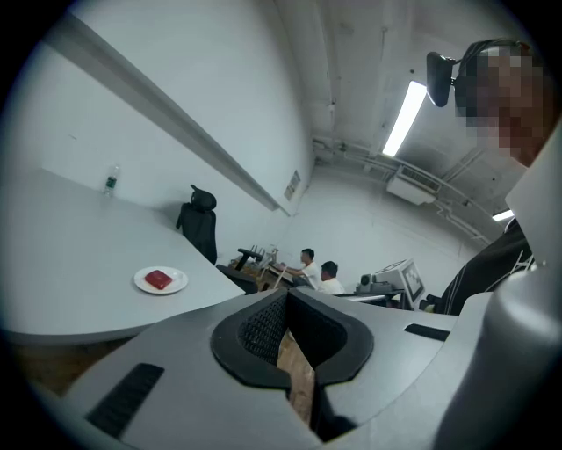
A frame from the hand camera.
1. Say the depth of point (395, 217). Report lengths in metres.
2.393 metres
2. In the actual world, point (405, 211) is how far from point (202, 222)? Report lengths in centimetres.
364.0 centimetres
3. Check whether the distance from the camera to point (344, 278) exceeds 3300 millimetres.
nope
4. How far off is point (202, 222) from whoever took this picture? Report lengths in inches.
37.1 inches
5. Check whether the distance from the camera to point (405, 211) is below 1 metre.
nope
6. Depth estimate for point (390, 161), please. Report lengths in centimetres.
201.5 centimetres
